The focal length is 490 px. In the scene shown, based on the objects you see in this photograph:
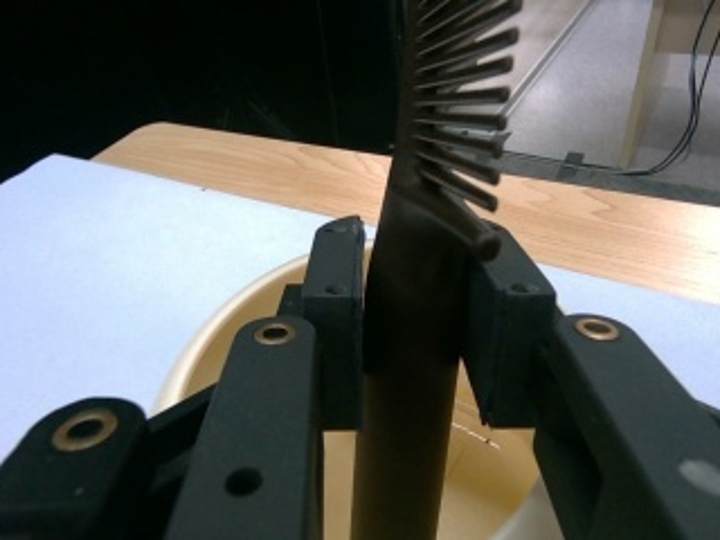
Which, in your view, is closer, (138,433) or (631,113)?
(138,433)

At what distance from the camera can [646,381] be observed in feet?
0.208

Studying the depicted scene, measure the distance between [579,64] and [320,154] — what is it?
1847 mm

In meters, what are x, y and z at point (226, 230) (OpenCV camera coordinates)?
(-0.086, -0.025, 0.317)

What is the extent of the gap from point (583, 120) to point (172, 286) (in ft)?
5.292

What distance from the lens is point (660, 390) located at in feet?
0.202

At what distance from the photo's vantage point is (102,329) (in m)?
0.270

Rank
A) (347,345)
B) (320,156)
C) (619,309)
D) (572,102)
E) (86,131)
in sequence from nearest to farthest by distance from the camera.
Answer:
(347,345) → (619,309) → (320,156) → (86,131) → (572,102)

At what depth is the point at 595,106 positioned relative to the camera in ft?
5.306

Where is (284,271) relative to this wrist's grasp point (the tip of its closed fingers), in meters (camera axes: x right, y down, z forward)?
(-0.030, -0.008, 0.007)

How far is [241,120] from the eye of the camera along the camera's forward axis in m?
1.344

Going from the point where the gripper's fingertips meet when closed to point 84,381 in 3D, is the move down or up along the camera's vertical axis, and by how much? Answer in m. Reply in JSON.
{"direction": "down", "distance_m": 0.047}

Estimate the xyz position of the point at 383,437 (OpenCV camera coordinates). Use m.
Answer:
(0.005, 0.034, 0.099)

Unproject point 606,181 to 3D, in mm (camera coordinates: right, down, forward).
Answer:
(682, -246, 1328)

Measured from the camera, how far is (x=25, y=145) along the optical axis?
2.982ft

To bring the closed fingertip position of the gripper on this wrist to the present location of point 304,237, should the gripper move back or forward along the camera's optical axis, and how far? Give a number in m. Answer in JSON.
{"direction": "forward", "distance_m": 0.187}

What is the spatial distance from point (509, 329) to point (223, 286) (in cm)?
22.4

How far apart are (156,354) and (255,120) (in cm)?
118.1

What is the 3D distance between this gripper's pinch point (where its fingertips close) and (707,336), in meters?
0.164

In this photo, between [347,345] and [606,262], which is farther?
[606,262]

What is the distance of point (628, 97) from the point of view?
63.49 inches

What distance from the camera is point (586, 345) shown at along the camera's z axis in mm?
71

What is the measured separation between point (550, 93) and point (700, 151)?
1.870ft

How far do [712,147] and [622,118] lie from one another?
27.8cm

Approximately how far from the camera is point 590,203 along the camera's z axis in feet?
1.006

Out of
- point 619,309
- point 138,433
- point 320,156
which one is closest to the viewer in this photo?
point 138,433

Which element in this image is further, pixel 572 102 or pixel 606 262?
pixel 572 102
